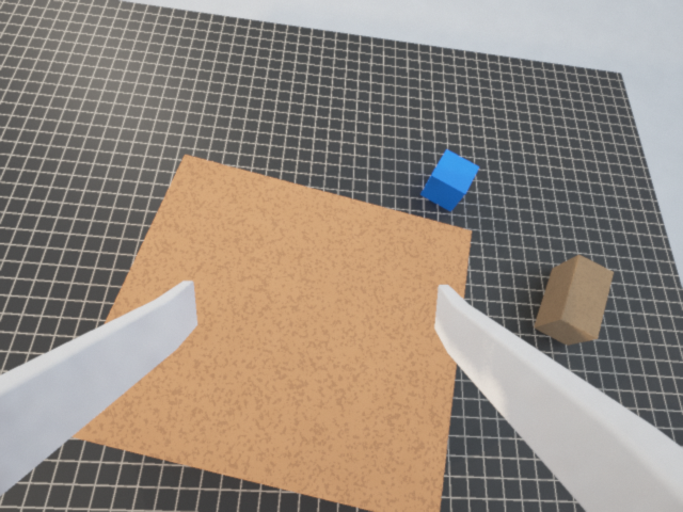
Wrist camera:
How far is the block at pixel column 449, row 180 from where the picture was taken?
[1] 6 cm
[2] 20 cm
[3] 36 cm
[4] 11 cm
[3]
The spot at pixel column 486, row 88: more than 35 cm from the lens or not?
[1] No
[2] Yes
[2]
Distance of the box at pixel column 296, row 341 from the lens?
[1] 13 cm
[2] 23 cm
[2]
